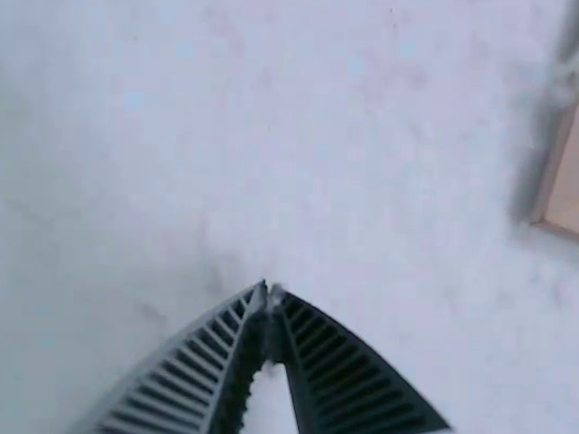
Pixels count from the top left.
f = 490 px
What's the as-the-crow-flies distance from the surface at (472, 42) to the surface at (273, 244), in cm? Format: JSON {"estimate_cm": 7.8}
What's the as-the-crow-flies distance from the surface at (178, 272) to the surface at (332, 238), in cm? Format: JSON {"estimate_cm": 4.4}
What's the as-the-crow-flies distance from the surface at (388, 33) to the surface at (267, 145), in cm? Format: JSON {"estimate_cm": 4.6}
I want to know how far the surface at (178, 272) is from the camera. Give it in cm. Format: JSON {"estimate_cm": 13.4}
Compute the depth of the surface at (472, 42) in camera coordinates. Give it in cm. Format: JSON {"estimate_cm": 13.5}
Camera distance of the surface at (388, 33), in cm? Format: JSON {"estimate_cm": 13.6}
